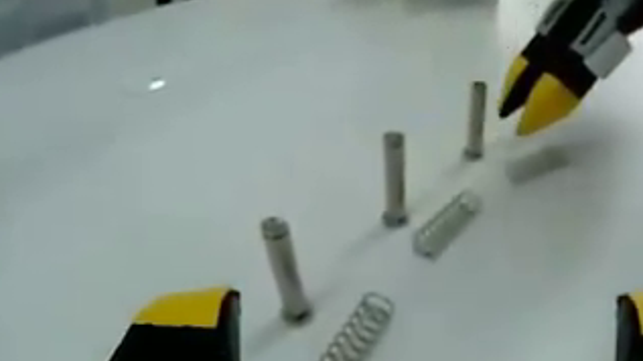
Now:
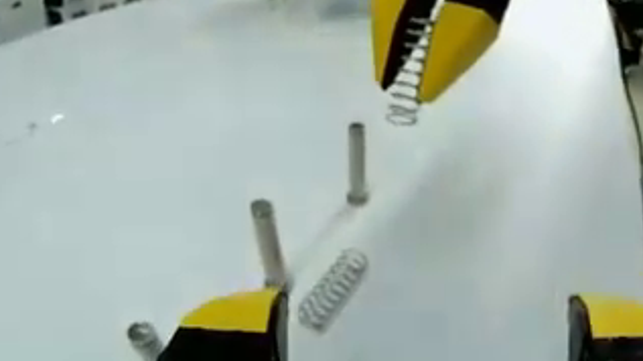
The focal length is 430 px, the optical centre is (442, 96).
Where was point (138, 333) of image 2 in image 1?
[268, 225]
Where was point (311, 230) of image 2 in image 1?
[428, 177]
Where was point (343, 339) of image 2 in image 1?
[451, 268]
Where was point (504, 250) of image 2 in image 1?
[605, 208]
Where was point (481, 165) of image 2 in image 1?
[589, 136]
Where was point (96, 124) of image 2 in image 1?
[219, 83]
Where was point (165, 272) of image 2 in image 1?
[285, 203]
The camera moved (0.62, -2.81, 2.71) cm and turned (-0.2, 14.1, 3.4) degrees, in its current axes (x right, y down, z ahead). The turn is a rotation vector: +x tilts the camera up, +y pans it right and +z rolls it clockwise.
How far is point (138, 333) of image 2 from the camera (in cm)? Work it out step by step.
Same point in image 1: (268, 225)
Lens distortion: too large to triangulate
Estimated depth ≈ 10.4 cm
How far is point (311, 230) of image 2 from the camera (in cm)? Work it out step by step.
Same point in image 1: (428, 177)
Lens distortion: too large to triangulate
Estimated depth ≈ 25.5 cm
